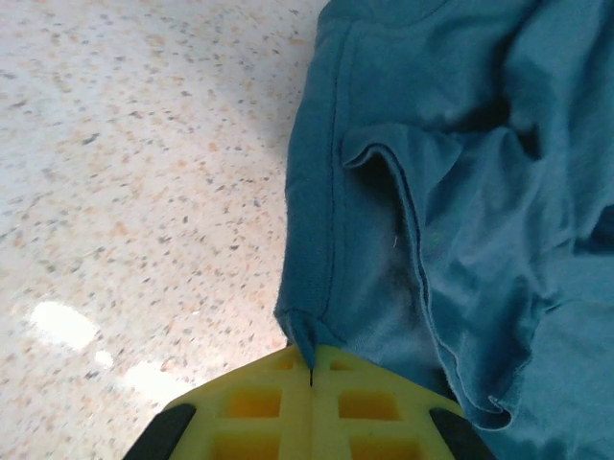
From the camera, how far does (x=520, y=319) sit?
211mm

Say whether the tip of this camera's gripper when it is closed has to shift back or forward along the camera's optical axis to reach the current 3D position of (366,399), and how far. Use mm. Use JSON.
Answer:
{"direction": "back", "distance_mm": 22}

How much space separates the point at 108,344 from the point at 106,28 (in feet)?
0.510

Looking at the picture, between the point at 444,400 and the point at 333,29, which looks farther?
the point at 333,29

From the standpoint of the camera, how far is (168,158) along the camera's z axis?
186 mm

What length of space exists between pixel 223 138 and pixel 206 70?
0.034m

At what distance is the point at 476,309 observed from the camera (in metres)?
0.204

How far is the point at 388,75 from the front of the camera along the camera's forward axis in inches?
7.26

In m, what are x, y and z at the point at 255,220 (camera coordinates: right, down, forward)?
(-0.027, -0.005, 0.198)

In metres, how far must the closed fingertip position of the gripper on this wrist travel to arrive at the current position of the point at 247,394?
0.026

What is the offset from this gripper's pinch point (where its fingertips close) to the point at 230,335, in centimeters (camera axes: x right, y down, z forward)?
(-4.3, 2.4, 11.0)

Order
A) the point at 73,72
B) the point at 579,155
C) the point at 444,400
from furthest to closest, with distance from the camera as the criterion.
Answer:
the point at 579,155 → the point at 73,72 → the point at 444,400

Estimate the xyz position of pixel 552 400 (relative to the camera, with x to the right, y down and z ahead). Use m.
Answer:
(0.155, 0.108, 0.233)

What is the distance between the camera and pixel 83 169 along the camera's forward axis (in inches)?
7.06

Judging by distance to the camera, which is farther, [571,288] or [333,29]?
[571,288]

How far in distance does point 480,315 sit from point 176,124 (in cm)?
19.1

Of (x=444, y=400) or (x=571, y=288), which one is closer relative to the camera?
(x=444, y=400)

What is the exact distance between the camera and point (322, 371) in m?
0.076

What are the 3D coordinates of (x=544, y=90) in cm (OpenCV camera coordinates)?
(12.4, -7.2, 19.2)

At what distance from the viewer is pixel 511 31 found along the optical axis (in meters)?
0.199

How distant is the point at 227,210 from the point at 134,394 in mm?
110

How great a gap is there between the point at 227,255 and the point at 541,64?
0.631 feet

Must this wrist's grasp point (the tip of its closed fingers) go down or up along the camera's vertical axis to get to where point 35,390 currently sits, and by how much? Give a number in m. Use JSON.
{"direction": "down", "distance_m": 0.047}

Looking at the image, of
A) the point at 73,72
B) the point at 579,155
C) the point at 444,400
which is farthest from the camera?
the point at 579,155

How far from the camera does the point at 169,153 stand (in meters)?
0.186

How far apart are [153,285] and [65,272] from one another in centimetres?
4.2

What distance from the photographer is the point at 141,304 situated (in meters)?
0.192
